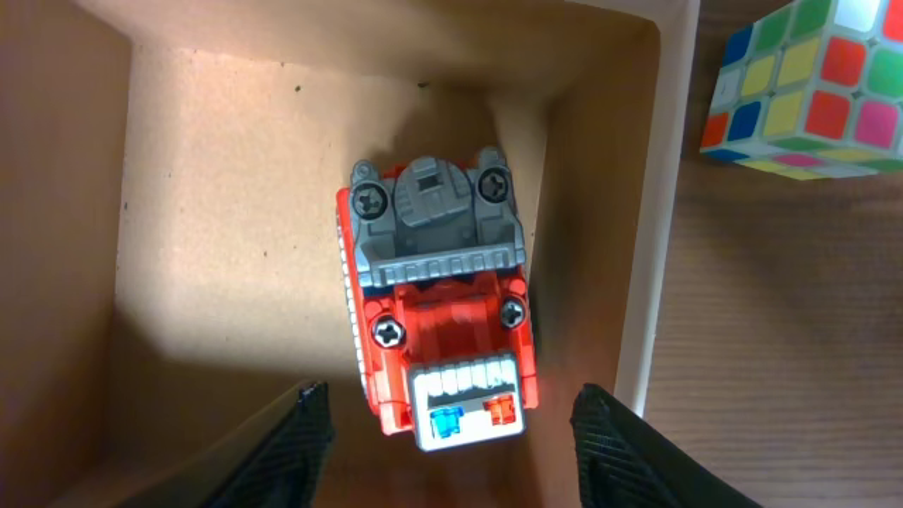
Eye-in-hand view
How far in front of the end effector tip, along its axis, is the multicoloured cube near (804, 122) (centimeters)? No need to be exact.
approximately 10 centimeters
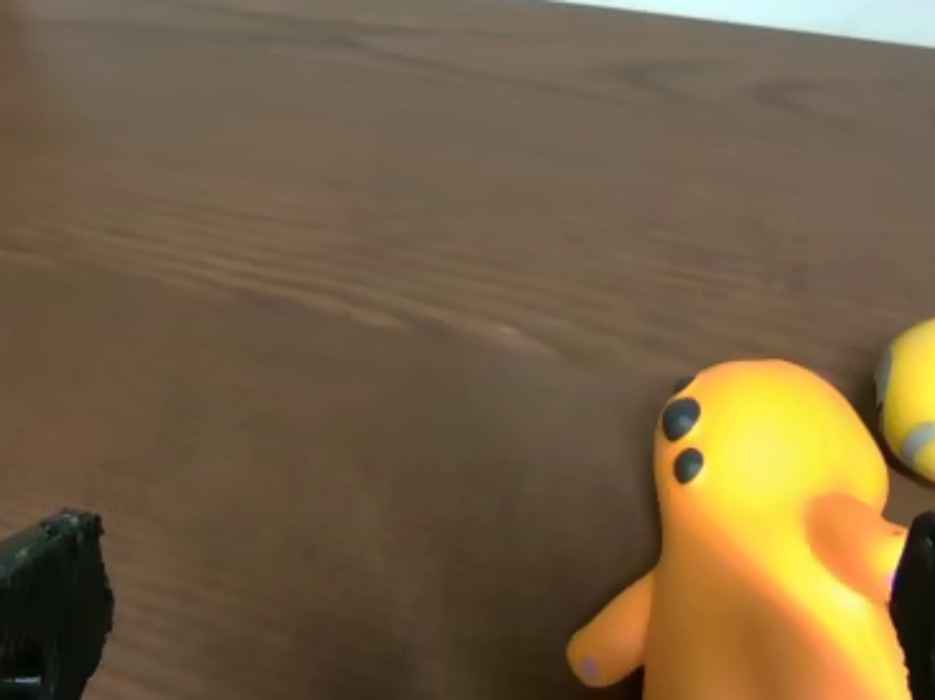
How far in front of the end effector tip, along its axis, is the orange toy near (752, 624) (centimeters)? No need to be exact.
approximately 6 centimeters
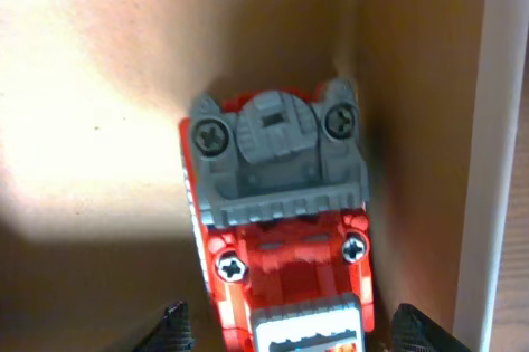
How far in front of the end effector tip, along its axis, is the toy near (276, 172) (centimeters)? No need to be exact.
approximately 4 centimeters
